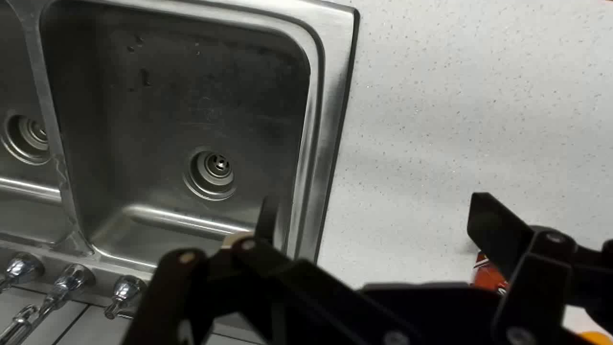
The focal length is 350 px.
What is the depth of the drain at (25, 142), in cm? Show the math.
Physical size: about 8.7 cm
Edge pixels: (19, 159), (35, 121)
Size in pixels = sqrt((35 - 19)^2 + (159 - 121)^2) = 41 px
Depth = focal length * physical size / size in pixels = 350 * 8.7 / 41 = 74.3 cm
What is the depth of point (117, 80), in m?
0.594
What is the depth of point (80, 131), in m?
0.567
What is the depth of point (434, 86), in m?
0.406
